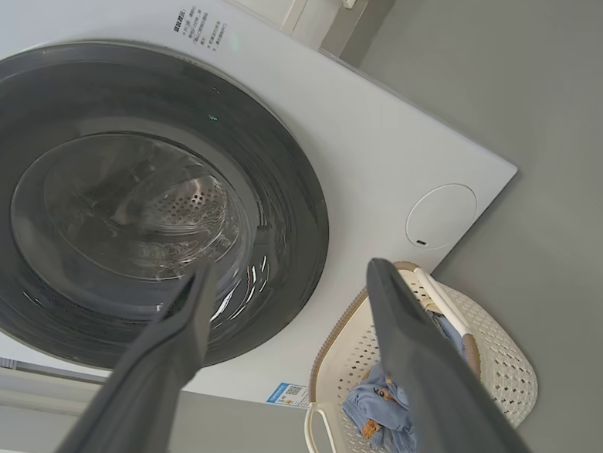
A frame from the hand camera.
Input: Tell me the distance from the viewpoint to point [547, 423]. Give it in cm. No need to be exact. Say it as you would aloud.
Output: forty-two centimetres
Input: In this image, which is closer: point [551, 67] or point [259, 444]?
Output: point [551, 67]
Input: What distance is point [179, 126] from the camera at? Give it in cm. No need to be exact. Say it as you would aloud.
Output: thirty-seven centimetres
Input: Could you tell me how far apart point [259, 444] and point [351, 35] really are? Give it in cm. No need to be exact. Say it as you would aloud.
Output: one hundred eight centimetres
